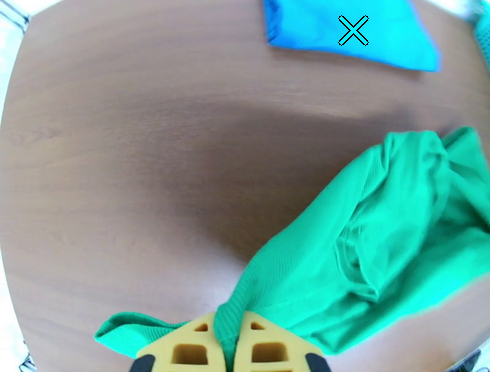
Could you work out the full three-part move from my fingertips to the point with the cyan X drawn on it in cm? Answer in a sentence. From the current fingertip position, the point with the cyan X drawn on it is reached by moving 13.0 centimeters to the right, 14.5 centimeters up and 21.6 centimeters forward.
